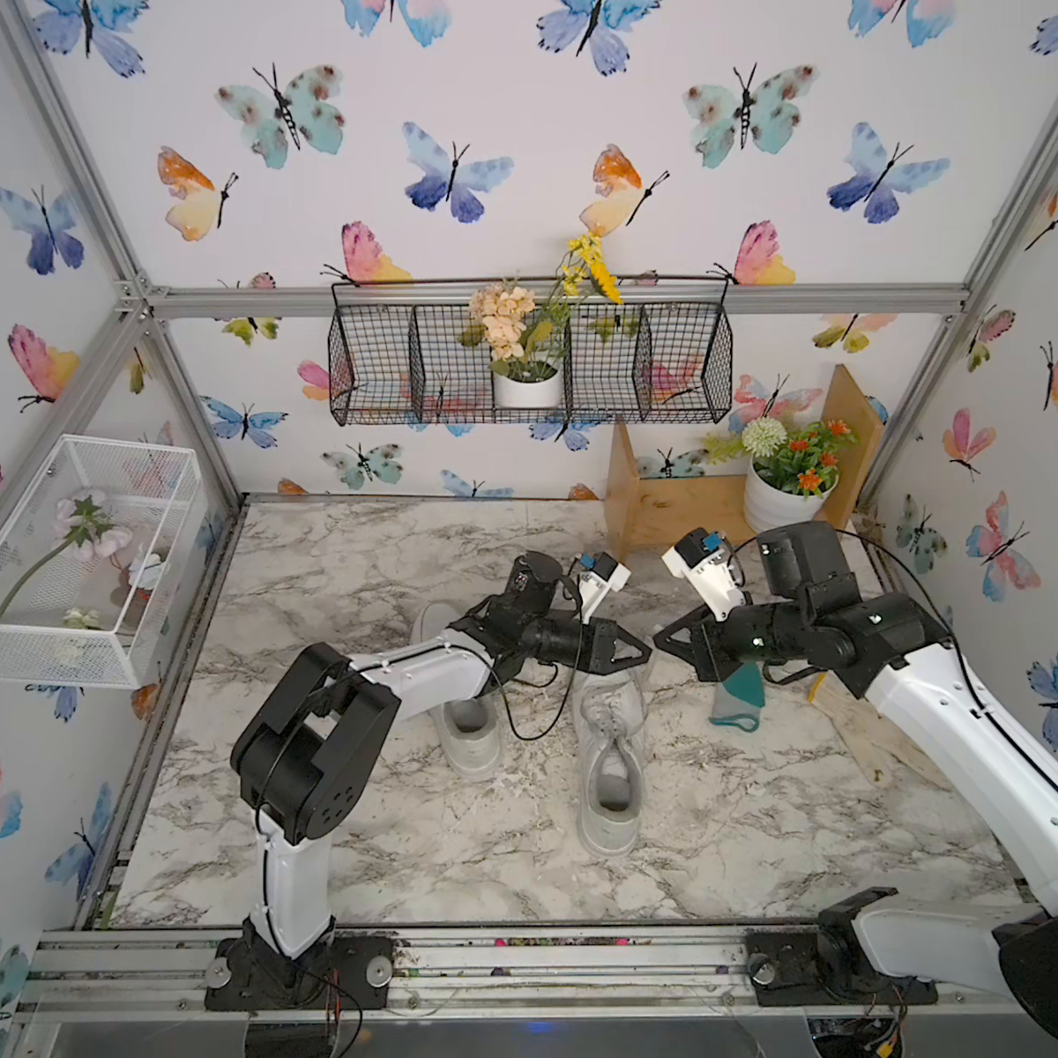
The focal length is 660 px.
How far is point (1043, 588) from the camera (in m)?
0.858
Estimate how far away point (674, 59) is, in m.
0.759
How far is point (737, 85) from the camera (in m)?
0.781
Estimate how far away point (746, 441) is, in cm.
102.1
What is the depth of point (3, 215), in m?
0.740
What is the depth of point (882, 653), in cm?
51.2
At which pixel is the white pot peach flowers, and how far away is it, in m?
(520, 331), 0.840 m
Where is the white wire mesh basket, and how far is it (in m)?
(93, 575), 0.753 m
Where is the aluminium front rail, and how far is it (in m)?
(51, 987), 0.751 m
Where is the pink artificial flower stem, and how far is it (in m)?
(92, 531), 0.757 m
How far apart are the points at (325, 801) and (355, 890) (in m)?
0.397
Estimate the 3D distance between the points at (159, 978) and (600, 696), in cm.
61.8
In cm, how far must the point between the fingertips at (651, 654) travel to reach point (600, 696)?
10.6
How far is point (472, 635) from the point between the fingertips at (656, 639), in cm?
21.2
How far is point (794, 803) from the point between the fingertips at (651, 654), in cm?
28.5
